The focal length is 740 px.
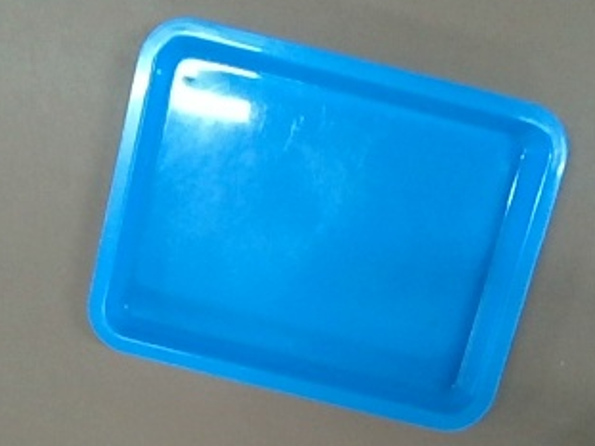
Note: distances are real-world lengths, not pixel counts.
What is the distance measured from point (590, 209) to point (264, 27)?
0.978 ft

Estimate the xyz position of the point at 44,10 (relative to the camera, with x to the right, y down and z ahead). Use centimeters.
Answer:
(-19.9, -16.6, 59.0)

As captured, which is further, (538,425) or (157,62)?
(538,425)

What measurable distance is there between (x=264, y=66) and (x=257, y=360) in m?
0.234

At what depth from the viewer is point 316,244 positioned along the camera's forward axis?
0.608 metres

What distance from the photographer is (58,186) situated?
60.2cm

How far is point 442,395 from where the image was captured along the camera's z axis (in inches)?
24.02

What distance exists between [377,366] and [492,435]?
11.7 cm

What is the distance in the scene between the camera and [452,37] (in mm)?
596

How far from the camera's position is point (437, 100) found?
1.880 feet

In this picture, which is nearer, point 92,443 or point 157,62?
point 157,62

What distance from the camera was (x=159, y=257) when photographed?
1.992ft

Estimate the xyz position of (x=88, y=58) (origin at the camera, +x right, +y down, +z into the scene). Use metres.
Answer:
(-0.165, -0.129, 0.593)

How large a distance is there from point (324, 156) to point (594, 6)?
0.778ft

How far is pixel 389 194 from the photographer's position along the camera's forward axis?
60.5 centimetres

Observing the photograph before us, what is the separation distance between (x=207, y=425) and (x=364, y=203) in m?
0.230

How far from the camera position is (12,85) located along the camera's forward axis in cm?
59.5

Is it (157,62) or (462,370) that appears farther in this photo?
(462,370)

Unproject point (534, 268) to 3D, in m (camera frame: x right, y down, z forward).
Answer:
(0.194, 0.039, 0.613)

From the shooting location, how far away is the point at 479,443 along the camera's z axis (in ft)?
2.051

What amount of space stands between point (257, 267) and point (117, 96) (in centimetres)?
17.6
